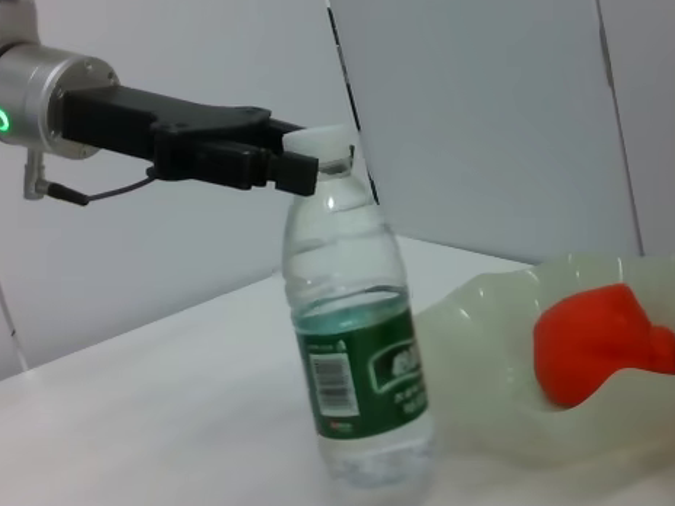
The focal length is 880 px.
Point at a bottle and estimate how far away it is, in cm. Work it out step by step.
Location: (342, 260)
Edges: (297, 334), (410, 313)
Size in the image = sqrt((410 - 297)^2 + (334 - 313)^2) = 115 px
Physical size ≈ 6.0 cm
Distance from the camera = focal length * physical size / size in the image = 880 * 6.0 / 115 = 45.9 cm
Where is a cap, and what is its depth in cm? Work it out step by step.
Location: (329, 144)
Edges: (286, 149), (354, 142)
Size in the image = sqrt((354 - 286)^2 + (149 - 142)^2) = 68 px
Physical size ≈ 3.6 cm
Distance from the camera = focal length * physical size / size in the image = 880 * 3.6 / 68 = 46.6 cm
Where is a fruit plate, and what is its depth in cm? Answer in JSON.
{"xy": [490, 407], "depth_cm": 54.7}
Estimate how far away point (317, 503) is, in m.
0.501
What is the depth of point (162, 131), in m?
0.438
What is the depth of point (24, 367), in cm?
86.7
